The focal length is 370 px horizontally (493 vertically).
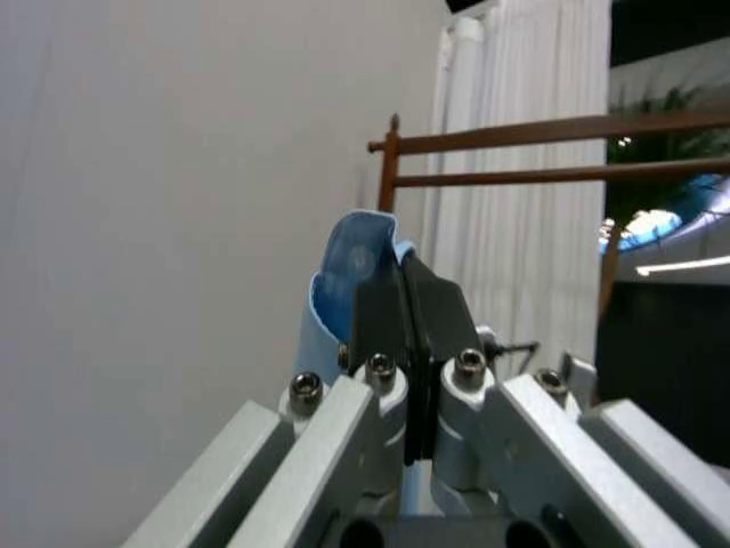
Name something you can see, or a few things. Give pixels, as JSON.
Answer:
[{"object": "dark wooden rack", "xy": [502, 142]}, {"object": "shirt", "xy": [347, 268]}]

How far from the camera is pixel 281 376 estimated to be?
37.74 inches
